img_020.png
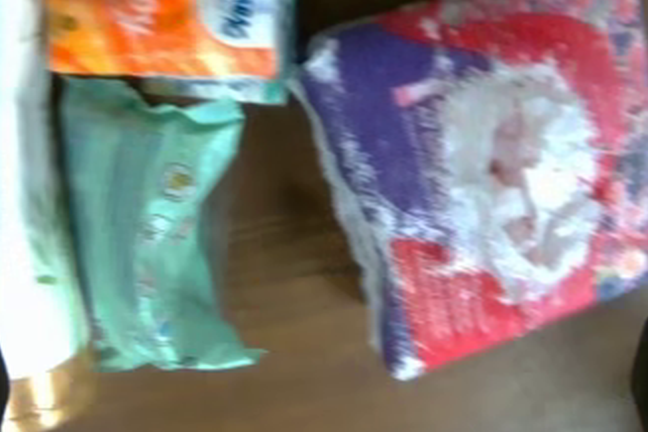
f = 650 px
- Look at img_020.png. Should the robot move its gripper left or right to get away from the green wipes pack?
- Right.
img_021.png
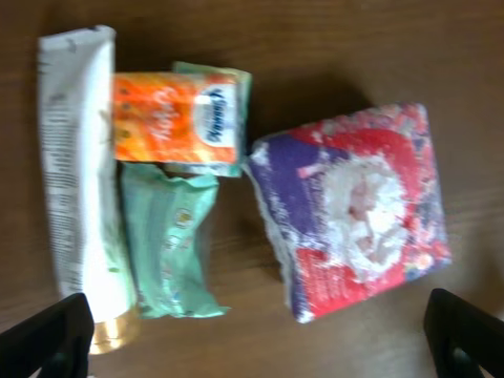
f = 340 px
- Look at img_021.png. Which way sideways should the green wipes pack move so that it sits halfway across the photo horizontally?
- Right.
